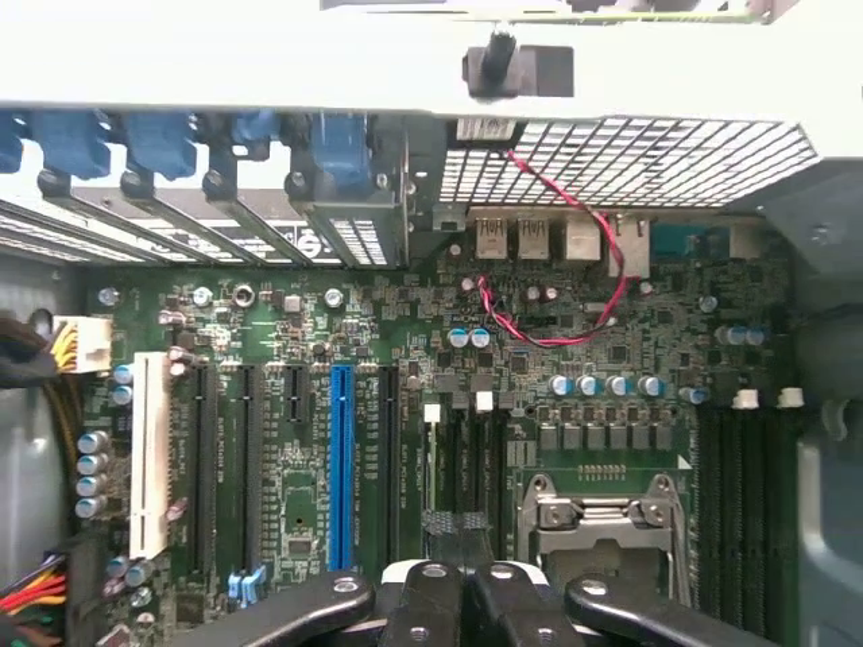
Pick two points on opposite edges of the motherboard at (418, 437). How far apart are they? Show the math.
Physical size ≈ 30.9 cm
Edges: (89, 443), (786, 431)
Size in the image = √((786 - 89)² + (443 - 431)²) = 697 px
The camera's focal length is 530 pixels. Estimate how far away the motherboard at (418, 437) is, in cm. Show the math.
Depth = focal length × physical size / size in the image = 530 × 30.9 / 697 = 23.5 cm
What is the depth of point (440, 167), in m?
0.164
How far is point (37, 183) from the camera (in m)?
0.129
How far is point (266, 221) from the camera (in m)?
0.158
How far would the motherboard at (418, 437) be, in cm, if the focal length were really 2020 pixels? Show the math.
Depth = focal length × physical size / size in the image = 2020 × 30.9 / 697 = 89.6 cm
